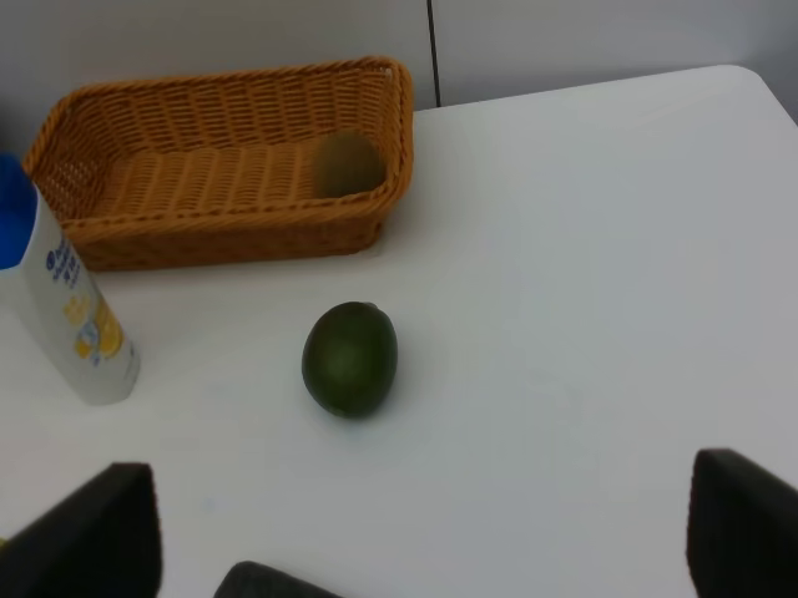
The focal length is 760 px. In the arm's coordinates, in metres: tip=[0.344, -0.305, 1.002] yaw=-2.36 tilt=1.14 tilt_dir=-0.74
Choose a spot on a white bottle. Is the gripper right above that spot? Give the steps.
White bottle: at (69, 300)
Where the gripper would land: below the picture
Gap right in the picture ≈ -0.195 m
Gap up in the picture ≈ 0.226 m
Picture right, in the arm's axes = (cos(yaw), sin(yaw)) = (cos(-2.36), sin(-2.36)) = (-0.710, -0.704)
Picture up, in the arm's axes = (-sin(yaw), cos(yaw)) = (0.704, -0.710)
Move = gap right * picture right + gap up * picture up = -0.195 * (-0.710, -0.704) + 0.226 * (0.704, -0.710) = (0.298, -0.023) m
Goal = tip + move = (0.344, -0.305) + (0.298, -0.023) = (0.642, -0.328) m
Distance to move = sqrt(0.298^2 + (-0.023)^2) = 0.299 m
Lined up (within 0.02 m)? 0.299 >= 0.02, so no
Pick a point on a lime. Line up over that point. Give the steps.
Lime: at (350, 356)
Where the gripper would land: below the picture
Gap right in the picture ≈ -0.045 m
Gap up in the picture ≈ 0.208 m
Picture right, in the arm's axes = (cos(yaw), sin(yaw)) = (cos(-2.36), sin(-2.36)) = (-0.710, -0.704)
Picture up, in the arm's axes = (-sin(yaw), cos(yaw)) = (0.704, -0.710)
Move = gap right * picture right + gap up * picture up = -0.045 * (-0.710, -0.704) + 0.208 * (0.704, -0.710) = (0.178, -0.116) m
Goal = tip + move = (0.344, -0.305) + (0.178, -0.116) = (0.522, -0.421) m
Distance to move = sqrt(0.178^2 + (-0.116)^2) = 0.212 m
Lined up already (within 0.02 m)? 0.212 >= 0.02, so no
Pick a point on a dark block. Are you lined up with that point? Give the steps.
Dark block: at (276, 581)
Where the gripper would land: below the picture
Gap right in the picture ≈ -0.084 m
Gap up in the picture ≈ 0.097 m
Picture right, in the arm's axes = (cos(yaw), sin(yaw)) = (cos(-2.36), sin(-2.36)) = (-0.710, -0.704)
Picture up, in the arm's axes = (-sin(yaw), cos(yaw)) = (0.704, -0.710)
Move = gap right * picture right + gap up * picture up = -0.084 * (-0.710, -0.704) + 0.097 * (0.704, -0.710) = (0.128, -0.010) m
Goal = tip + move = (0.344, -0.305) + (0.128, -0.010) = (0.472, -0.315) m
Distance to move = sqrt(0.128^2 + (-0.010)^2) = 0.128 m
Lined up (within 0.02 m)? 0.128 >= 0.02, so no
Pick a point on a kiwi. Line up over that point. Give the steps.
Kiwi: at (347, 163)
Where the gripper would land: below the picture
Gap right in the picture ≈ -0.051 m
Gap up in the picture ≈ 0.370 m
Picture right, in the arm's axes = (cos(yaw), sin(yaw)) = (cos(-2.36), sin(-2.36)) = (-0.710, -0.704)
Picture up, in the arm's axes = (-sin(yaw), cos(yaw)) = (0.704, -0.710)
Move = gap right * picture right + gap up * picture up = -0.051 * (-0.710, -0.704) + 0.370 * (0.704, -0.710) = (0.297, -0.227) m
Goal = tip + move = (0.344, -0.305) + (0.297, -0.227) = (0.641, -0.532) m
Distance to move = sqrt(0.297^2 + (-0.227)^2) = 0.374 m
Lined up already (within 0.02 m)? 0.374 >= 0.02, so no
